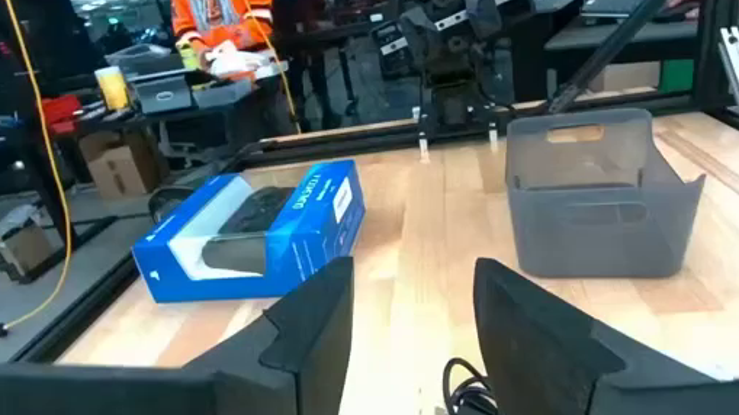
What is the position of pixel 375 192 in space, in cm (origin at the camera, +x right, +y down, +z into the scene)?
(0.7, -2.0, 61.7)

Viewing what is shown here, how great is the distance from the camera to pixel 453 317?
0.37 metres

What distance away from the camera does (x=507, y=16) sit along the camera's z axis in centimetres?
53.8

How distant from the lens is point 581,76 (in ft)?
2.18

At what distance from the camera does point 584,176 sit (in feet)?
1.67

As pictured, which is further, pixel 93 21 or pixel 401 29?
pixel 93 21

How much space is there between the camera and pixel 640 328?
32.0 centimetres

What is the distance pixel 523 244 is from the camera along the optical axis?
0.38 metres

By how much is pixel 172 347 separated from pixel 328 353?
1.230 ft

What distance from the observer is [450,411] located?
27.7cm

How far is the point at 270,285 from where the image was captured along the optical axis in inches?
17.03

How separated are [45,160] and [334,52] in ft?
4.99

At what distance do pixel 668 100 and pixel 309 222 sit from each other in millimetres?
584

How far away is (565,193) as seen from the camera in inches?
13.60

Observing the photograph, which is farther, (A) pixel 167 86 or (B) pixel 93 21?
(B) pixel 93 21

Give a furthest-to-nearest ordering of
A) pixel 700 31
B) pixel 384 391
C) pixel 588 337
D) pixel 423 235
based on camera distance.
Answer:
pixel 700 31 > pixel 423 235 > pixel 384 391 > pixel 588 337

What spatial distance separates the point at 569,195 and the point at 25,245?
2617 mm

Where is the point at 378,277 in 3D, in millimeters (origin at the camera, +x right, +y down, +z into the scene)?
(8, 65, 437)

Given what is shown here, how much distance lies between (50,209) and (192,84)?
0.96 metres

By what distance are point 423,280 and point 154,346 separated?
9.45 inches

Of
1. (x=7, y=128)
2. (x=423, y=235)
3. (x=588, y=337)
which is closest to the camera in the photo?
(x=588, y=337)

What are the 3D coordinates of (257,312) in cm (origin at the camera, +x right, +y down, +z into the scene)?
(-10.0, 9.4, 42.2)

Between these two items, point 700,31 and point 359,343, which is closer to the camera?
point 359,343
